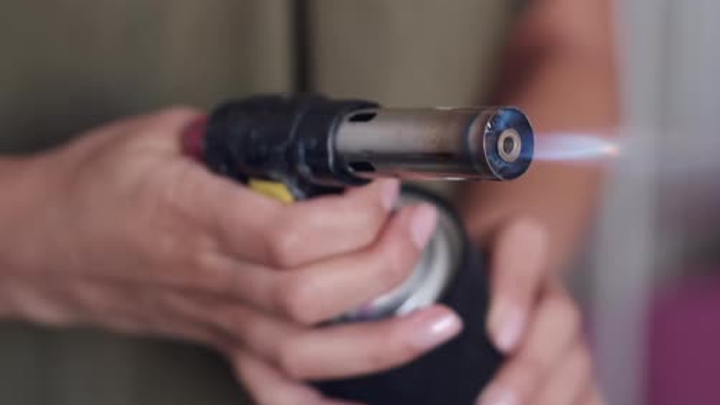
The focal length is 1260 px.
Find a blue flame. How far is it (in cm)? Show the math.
Position in the image: (575, 148)
Edge pixels: (535, 147), (618, 148)
Span in the image = sqrt((618 - 535)^2 + (148 - 147)^2) = 83 px
True span: about 2.7 cm
Distance = focal length * true span / span in the image = 1260 * 2.7 / 83 = 41.0 cm
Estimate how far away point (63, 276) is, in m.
0.583
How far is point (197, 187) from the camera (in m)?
0.502
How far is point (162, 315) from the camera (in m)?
0.589
